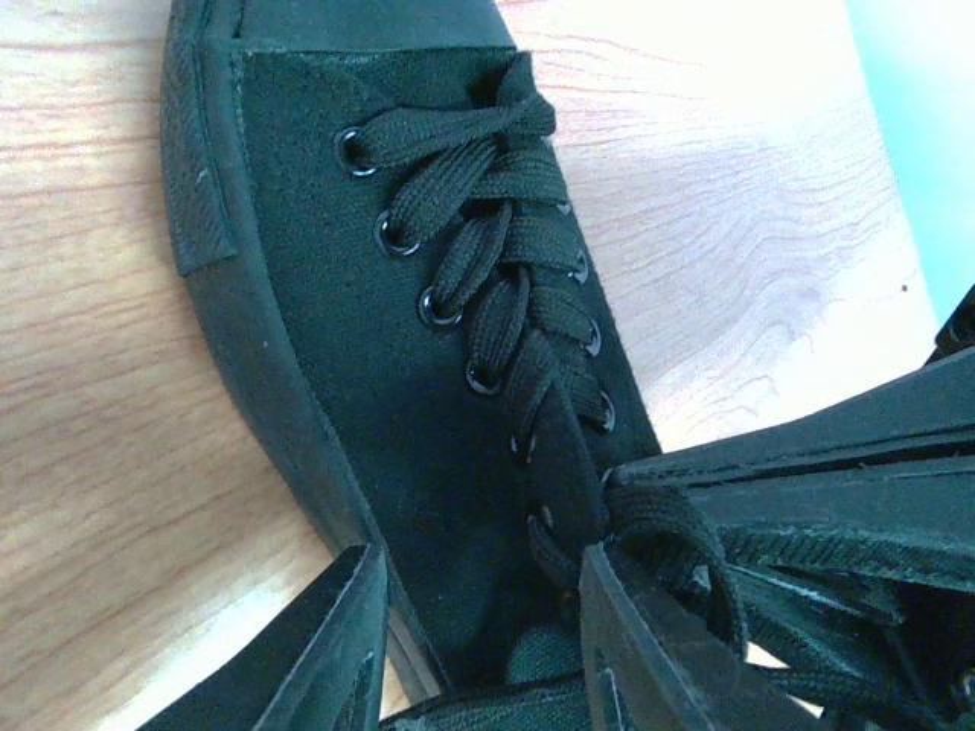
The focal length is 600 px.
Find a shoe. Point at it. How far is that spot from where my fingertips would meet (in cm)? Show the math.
Where the fingertips would meet: at (486, 583), depth ≈ 9.5 cm
Shoe: at (384, 262), depth ≈ 11.5 cm
Ahead = object depth - fingertip depth = 11.5 - 9.5 = 2.0 cm
Right of the fingertips ≈ -1.9 cm
Down from the fingertips ≈ -5.5 cm
Total distance = √(ahead² + right² + down²) = √(2.0² + (-1.9)² + (-5.5)²) = 6.2 cm
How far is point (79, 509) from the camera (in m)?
0.105
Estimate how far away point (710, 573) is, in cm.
9.2
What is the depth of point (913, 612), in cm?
10.8
